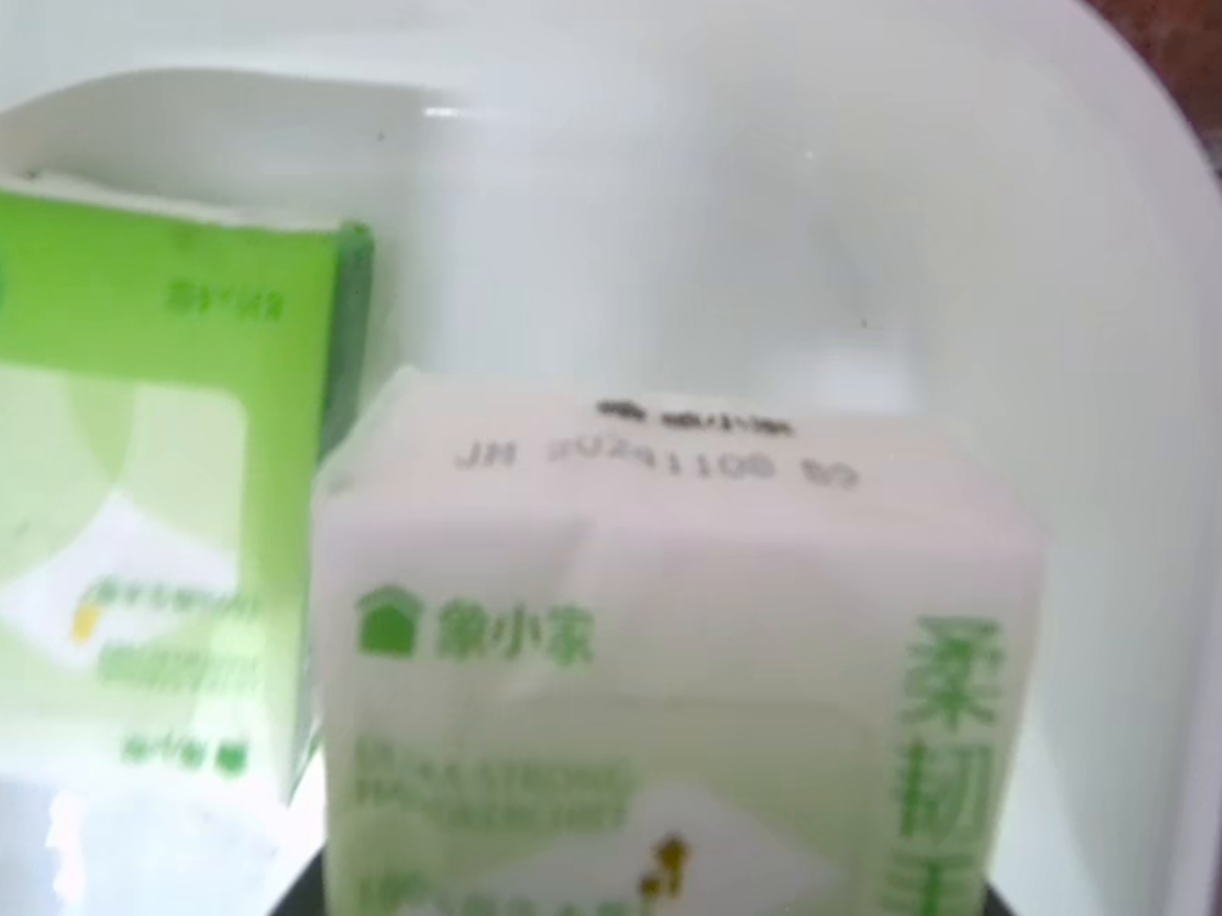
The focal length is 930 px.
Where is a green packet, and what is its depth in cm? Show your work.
Location: (134, 342)
Edges: (98, 776), (146, 198)
Span in pixels = √((146 - 98)² + (776 - 198)²) = 580 px
Physical span ≈ 7.1 cm
Distance = focal length × physical span / span in pixels = 930 × 7.1 / 580 = 11.4 cm
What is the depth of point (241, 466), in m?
0.12
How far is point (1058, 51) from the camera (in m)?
0.08
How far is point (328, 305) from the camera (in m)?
0.11
